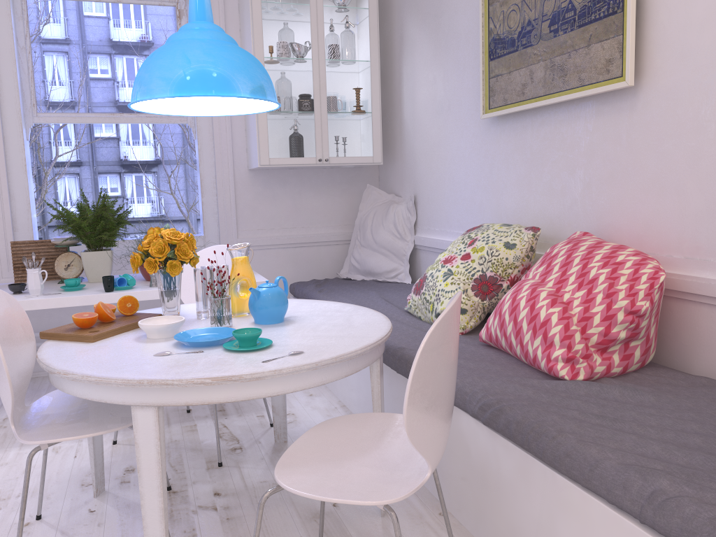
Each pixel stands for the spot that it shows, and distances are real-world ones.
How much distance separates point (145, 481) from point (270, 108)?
4.98 ft

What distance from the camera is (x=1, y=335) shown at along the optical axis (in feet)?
6.12

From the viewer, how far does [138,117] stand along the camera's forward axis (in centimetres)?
403

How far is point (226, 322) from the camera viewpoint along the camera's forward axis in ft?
6.87

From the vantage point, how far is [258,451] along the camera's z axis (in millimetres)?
2615

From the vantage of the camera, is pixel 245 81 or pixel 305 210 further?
pixel 305 210

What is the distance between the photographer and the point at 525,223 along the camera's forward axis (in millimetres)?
2820

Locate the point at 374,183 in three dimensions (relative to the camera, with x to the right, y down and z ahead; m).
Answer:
(0.12, -0.61, 4.48)

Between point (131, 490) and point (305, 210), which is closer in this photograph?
point (131, 490)

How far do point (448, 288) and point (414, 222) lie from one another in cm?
143

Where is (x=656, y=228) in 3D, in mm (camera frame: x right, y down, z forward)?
(1014, -136, 2102)

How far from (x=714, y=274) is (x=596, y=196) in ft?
1.94

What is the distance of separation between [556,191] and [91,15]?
309 centimetres

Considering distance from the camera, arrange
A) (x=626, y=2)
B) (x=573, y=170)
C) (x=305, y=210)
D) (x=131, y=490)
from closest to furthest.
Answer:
(x=626, y=2), (x=131, y=490), (x=573, y=170), (x=305, y=210)

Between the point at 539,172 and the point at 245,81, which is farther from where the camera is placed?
the point at 539,172

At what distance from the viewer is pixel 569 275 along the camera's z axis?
2.05 m

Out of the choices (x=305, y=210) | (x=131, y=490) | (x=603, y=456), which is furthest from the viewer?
(x=305, y=210)

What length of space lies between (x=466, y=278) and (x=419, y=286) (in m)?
0.27

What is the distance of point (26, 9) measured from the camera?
3765mm

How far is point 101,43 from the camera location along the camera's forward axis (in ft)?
12.9

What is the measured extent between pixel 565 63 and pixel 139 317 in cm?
186

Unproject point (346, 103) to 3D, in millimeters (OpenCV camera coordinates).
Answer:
(-73, -1051, 3940)

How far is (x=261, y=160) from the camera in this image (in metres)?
3.80
